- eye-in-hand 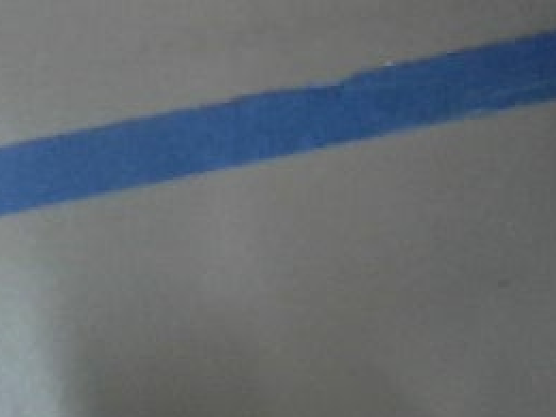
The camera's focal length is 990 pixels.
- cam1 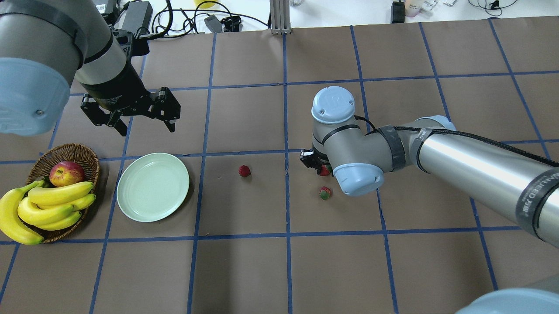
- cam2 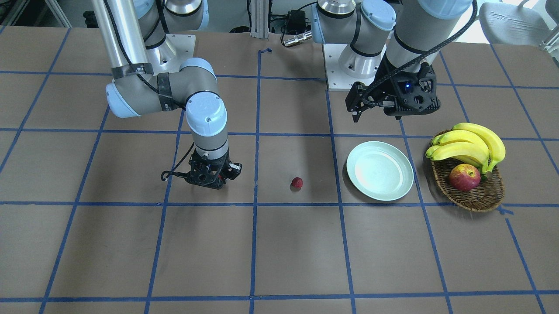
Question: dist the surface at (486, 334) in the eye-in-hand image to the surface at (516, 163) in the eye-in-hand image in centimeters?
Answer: About 2.7 centimetres.

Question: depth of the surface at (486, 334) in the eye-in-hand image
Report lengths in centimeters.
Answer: About 15.6 centimetres.

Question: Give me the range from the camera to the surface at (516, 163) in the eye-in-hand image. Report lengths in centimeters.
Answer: About 15.3 centimetres.

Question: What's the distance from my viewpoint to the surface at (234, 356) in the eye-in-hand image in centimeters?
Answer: About 15.2 centimetres.

